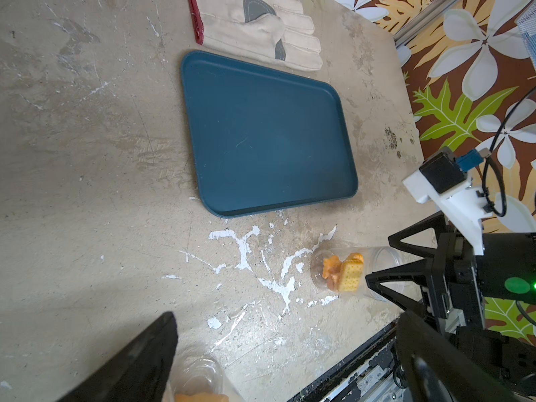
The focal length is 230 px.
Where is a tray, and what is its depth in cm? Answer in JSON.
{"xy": [270, 140], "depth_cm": 36.0}
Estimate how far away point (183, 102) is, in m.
0.297
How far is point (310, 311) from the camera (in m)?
0.348
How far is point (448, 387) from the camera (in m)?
0.067
